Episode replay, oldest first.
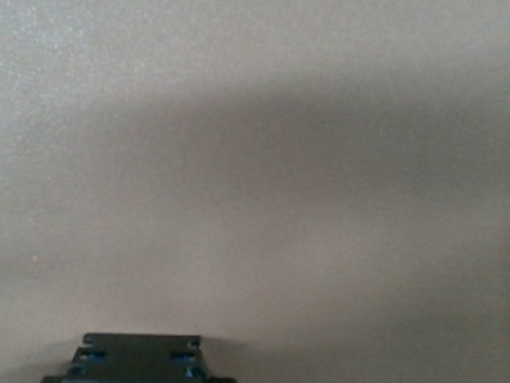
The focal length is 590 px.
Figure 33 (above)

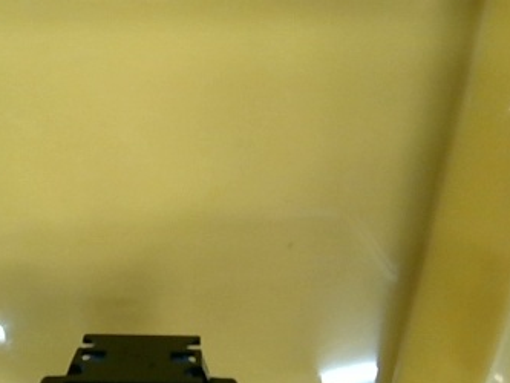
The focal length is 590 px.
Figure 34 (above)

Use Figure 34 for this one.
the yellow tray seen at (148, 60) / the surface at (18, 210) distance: 5.5 cm
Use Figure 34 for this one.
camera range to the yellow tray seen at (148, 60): 14.6 cm
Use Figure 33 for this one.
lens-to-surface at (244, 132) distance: 15.4 cm
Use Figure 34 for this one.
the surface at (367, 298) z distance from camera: 20.2 cm
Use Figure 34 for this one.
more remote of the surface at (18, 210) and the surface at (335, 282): The surface at (335, 282)
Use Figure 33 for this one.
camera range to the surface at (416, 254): 16.2 cm
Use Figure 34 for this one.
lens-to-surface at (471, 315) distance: 18.8 cm
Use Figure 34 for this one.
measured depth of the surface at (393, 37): 15.7 cm
